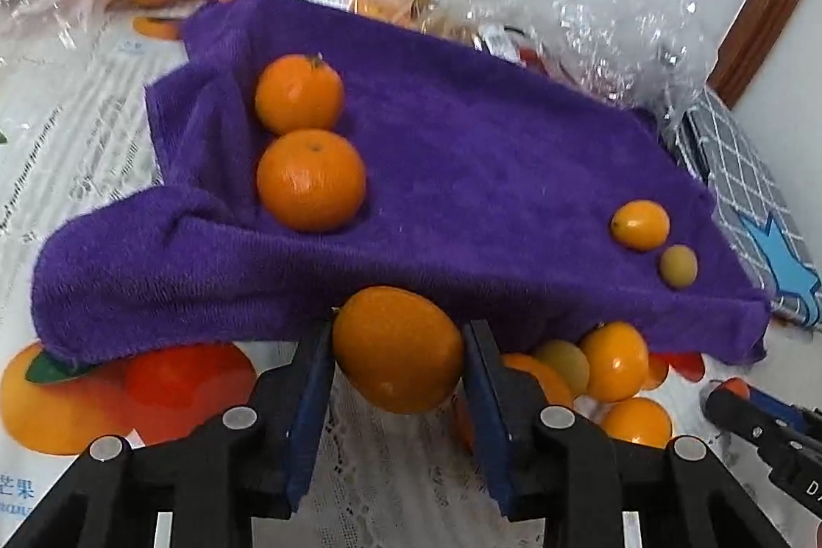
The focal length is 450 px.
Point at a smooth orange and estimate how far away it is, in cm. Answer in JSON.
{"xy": [397, 348], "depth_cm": 10.2}
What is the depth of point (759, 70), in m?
0.53
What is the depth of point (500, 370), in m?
0.09
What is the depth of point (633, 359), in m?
0.16
